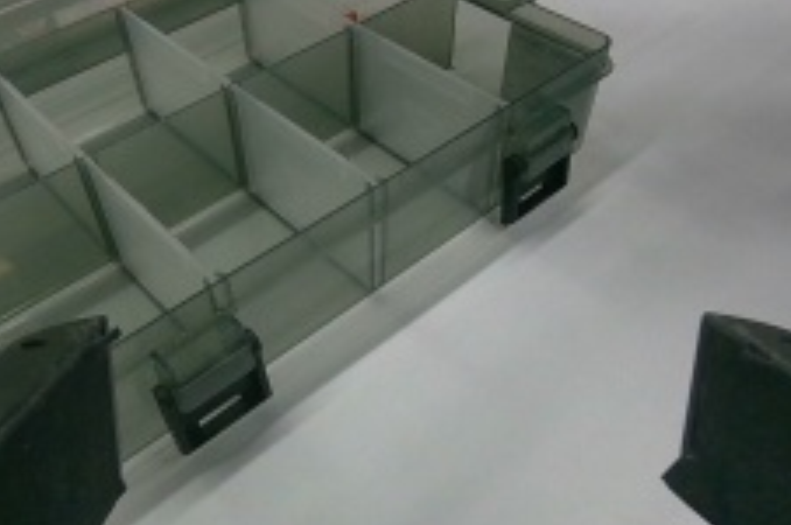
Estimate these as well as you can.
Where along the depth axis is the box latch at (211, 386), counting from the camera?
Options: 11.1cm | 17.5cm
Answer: 17.5cm
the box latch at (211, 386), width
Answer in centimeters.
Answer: 2.6cm
